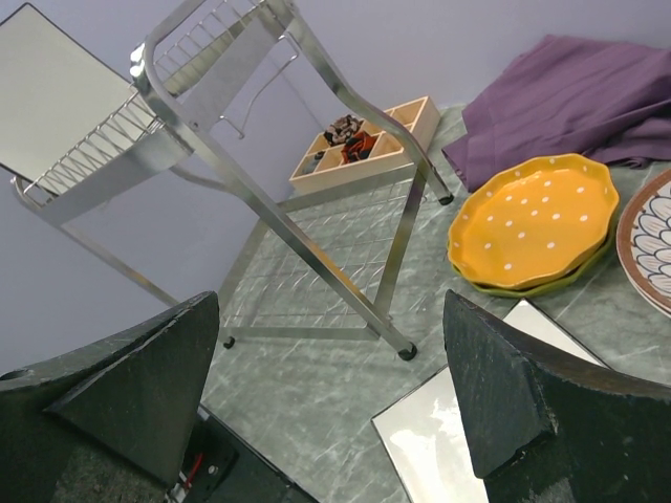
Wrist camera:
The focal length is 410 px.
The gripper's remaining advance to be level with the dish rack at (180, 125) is 18.3 centimeters.
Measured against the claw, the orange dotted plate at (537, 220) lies right.
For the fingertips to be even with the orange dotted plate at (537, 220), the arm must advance 25.6 centimeters.
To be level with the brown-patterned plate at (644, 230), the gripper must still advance 18.7 centimeters.
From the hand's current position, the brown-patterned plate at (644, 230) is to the right.
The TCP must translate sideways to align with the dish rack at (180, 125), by 11.7 centimeters left.
